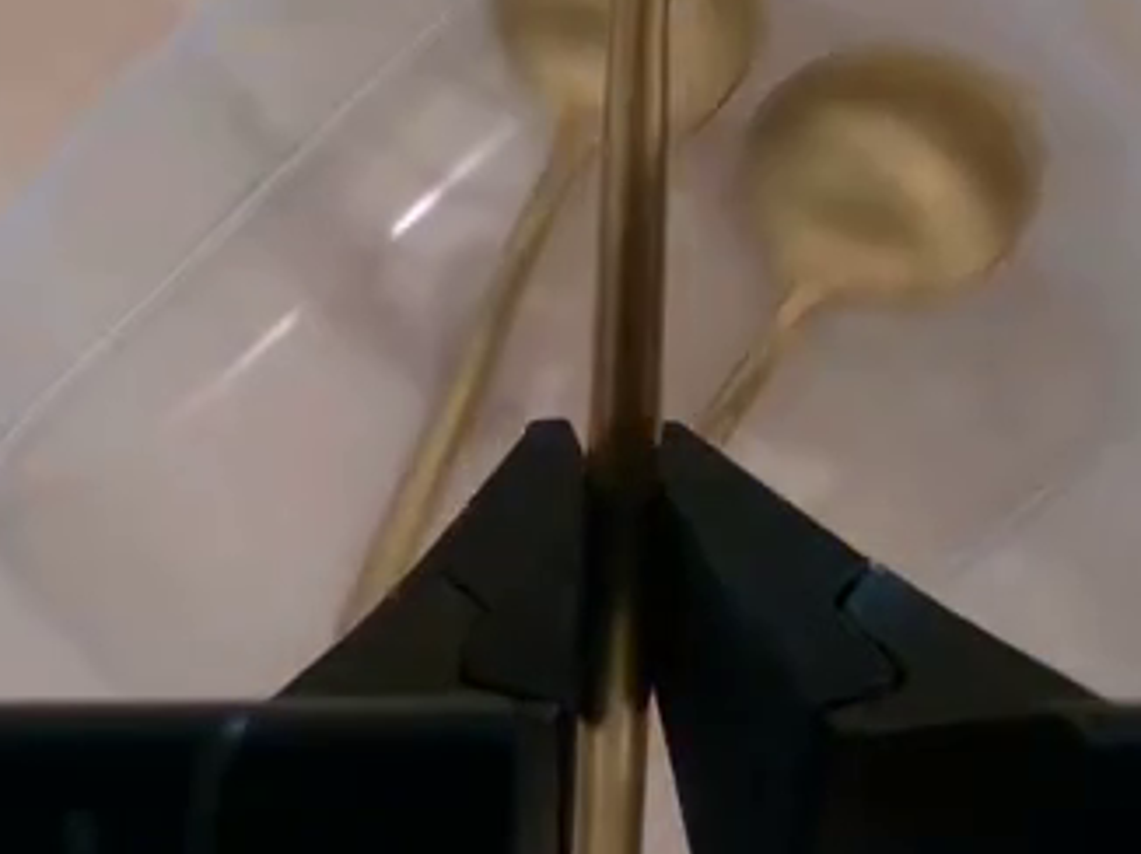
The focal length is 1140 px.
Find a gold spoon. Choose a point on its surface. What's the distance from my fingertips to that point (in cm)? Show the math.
Where the fingertips would meet: pixel (627, 461), depth ≈ 10.9 cm
Gold spoon: pixel (894, 155), depth ≈ 15.9 cm
Forward = object depth - fingertip depth = 15.9 - 10.9 = 5.0 cm
Right of the fingertips ≈ 4.3 cm
Down from the fingertips ≈ -3.4 cm
Total distance = √(forward² + right² + down²) = √(5.0² + 4.3² + (-3.4)²) = 7.4 cm
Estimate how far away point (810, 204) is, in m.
0.164
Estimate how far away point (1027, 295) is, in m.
0.171
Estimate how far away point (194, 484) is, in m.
0.199
